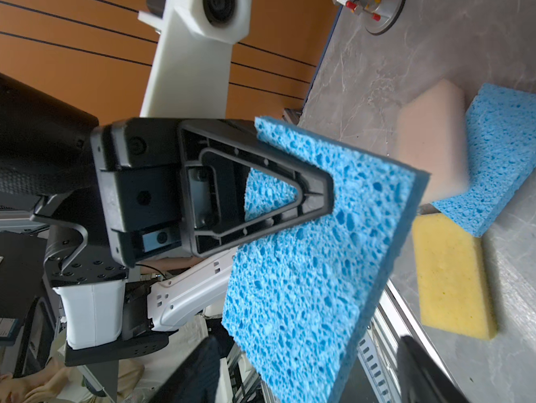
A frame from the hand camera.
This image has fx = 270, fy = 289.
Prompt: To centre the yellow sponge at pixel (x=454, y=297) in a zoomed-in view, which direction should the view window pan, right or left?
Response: right

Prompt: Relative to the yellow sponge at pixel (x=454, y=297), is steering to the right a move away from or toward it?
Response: toward

